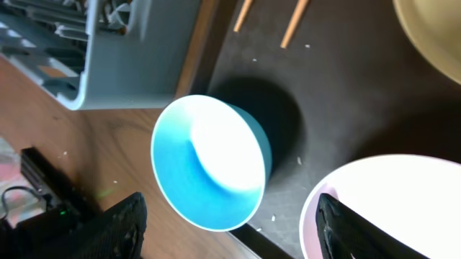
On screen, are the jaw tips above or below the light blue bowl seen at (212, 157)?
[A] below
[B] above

A

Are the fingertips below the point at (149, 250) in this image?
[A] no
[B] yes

A

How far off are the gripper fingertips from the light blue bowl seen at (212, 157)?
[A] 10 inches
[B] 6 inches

B

